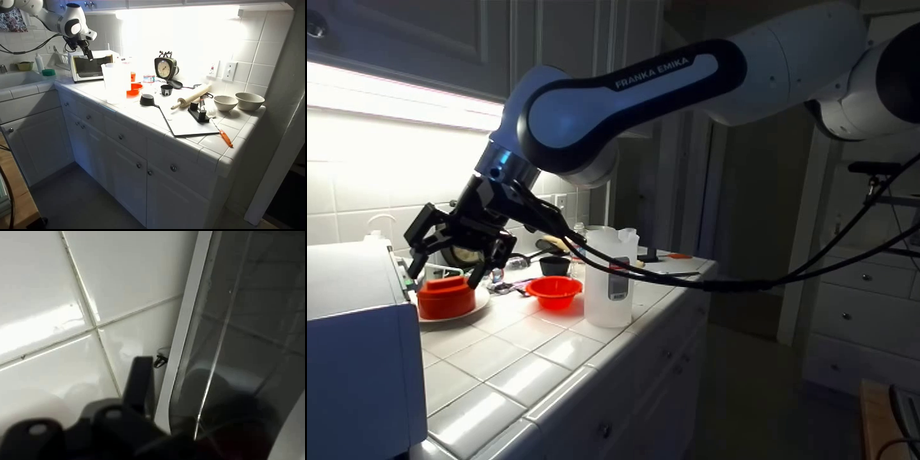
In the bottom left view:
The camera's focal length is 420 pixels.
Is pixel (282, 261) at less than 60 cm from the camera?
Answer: Yes
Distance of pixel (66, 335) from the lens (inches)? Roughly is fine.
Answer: Approx. 13 in
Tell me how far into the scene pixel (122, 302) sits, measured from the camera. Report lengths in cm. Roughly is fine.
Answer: Approx. 34 cm
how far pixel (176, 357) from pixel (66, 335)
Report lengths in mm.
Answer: Approx. 89 mm
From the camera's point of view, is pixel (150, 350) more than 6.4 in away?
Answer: Yes
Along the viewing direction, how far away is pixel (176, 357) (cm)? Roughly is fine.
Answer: Approx. 35 cm
